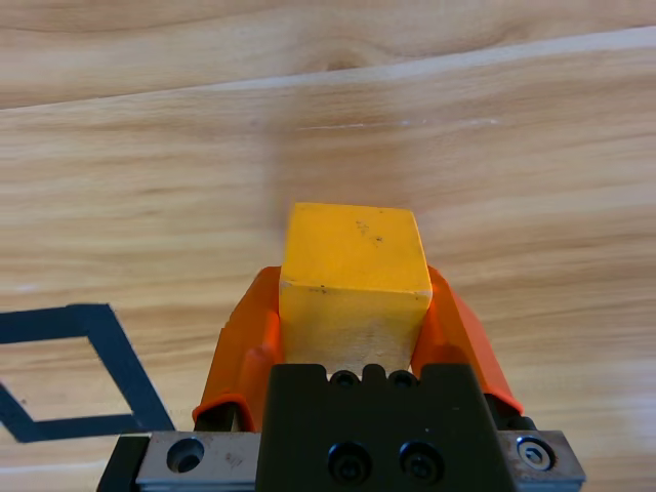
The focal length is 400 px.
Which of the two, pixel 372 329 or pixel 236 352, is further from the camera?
pixel 372 329

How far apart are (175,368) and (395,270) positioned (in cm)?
14.7

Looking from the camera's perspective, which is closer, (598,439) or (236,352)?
(236,352)

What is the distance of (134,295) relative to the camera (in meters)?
0.182

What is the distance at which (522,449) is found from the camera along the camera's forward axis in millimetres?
76

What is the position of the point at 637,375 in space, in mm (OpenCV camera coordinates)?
(166, 65, 213)

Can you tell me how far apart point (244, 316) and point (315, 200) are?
0.059 meters

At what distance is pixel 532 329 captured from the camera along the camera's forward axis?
0.193m

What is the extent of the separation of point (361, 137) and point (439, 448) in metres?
0.105

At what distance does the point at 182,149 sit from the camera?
14.4 cm

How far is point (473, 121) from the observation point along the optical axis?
138mm

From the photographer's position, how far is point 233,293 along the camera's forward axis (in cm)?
18.1

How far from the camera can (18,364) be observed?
0.682 feet

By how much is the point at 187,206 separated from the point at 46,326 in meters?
0.104

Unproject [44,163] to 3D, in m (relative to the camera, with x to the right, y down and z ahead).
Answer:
(-0.105, -0.034, 0.147)

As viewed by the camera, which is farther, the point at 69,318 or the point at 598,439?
the point at 598,439

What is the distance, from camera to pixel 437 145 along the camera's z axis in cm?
14.3
